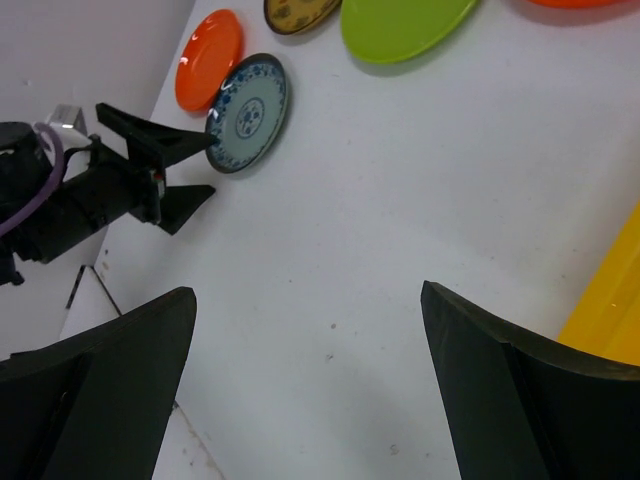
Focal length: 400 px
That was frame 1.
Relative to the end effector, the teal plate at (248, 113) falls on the left.
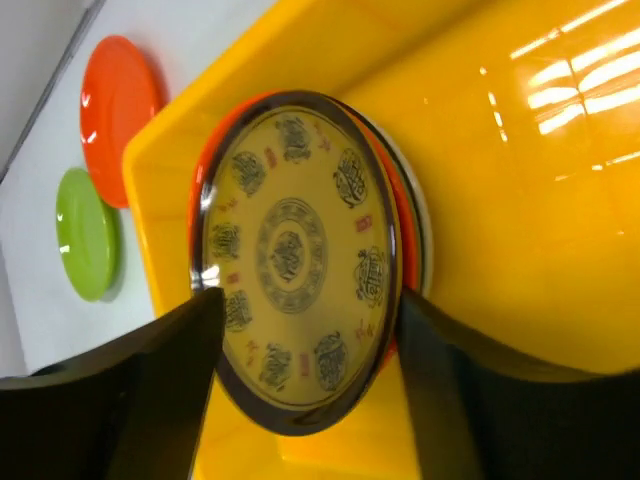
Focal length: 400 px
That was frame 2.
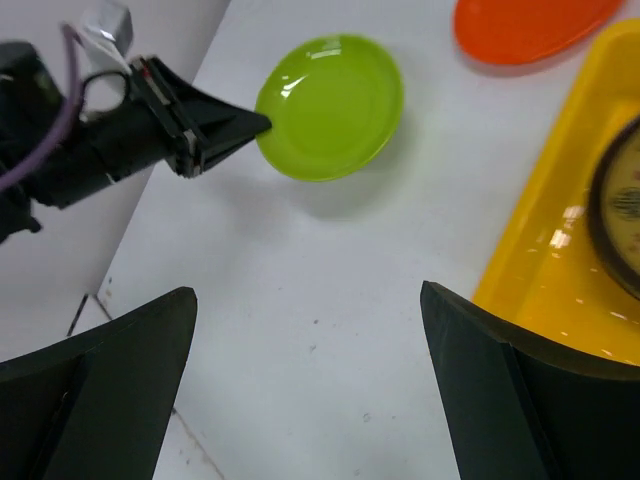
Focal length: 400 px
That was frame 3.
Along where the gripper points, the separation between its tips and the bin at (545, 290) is 76 mm.
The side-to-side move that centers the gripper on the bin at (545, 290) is 170 mm right.
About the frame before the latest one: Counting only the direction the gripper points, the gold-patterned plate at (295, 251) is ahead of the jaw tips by 32 mm.
